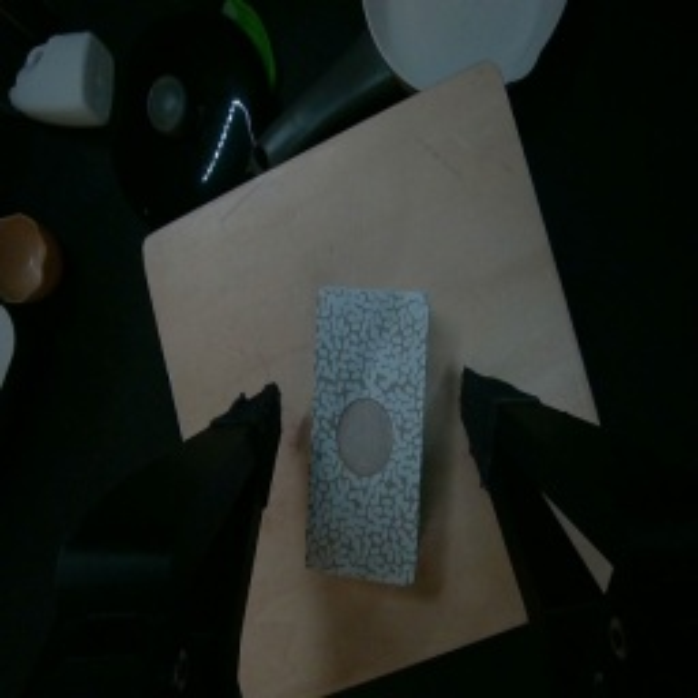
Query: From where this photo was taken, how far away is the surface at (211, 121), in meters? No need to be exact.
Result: Somewhere near 0.28 meters.
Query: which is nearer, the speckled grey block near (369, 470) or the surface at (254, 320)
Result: It looks like the speckled grey block near (369, 470) is nearer.
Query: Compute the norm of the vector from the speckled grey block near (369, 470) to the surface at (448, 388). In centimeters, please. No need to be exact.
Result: The distance is about 4 centimeters.
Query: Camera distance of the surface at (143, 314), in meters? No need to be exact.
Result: Roughly 0.30 meters from the viewpoint.
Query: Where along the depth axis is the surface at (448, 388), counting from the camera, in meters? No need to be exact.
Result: 0.15 meters or so.
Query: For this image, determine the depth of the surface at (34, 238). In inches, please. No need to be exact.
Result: The depth is 12 inches.
